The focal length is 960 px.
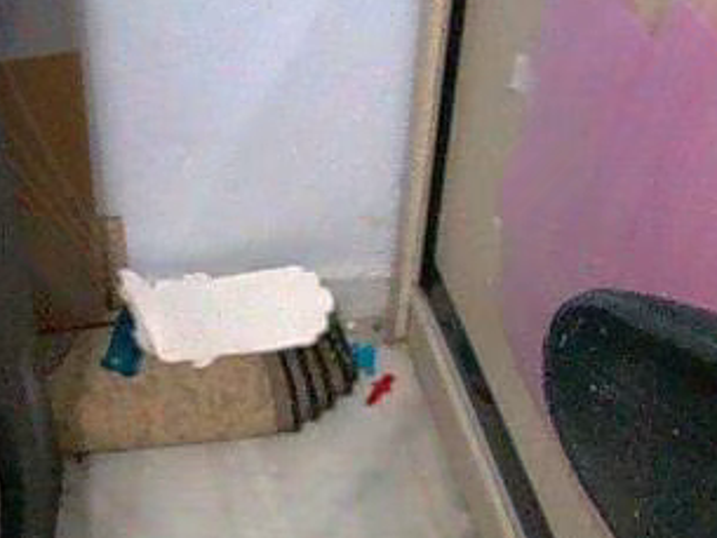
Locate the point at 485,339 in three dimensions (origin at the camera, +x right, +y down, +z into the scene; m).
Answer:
(0.127, 0.073, 1.022)

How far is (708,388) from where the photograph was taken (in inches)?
3.20

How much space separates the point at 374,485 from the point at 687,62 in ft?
2.04

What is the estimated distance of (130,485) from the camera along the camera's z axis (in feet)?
3.41

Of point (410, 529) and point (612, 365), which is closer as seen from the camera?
point (612, 365)

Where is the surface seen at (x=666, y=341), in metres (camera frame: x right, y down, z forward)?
(0.026, 0.006, 0.086)

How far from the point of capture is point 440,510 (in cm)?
106.5

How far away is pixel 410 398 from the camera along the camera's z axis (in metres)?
1.20

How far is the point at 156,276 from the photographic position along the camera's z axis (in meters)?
1.22

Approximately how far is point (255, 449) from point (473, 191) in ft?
1.25

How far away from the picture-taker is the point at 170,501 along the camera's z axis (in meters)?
1.03

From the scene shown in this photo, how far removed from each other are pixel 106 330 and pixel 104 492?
0.20 m

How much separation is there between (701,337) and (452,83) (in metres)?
1.01

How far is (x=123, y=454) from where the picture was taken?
1076 millimetres

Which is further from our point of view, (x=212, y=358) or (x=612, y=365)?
(x=212, y=358)

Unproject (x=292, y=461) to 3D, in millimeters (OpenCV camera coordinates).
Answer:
(-77, 220, 1096)

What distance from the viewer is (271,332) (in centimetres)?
114.2

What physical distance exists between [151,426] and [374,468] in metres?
0.26

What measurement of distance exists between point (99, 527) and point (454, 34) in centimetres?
65.0

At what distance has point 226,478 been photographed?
3.495 feet
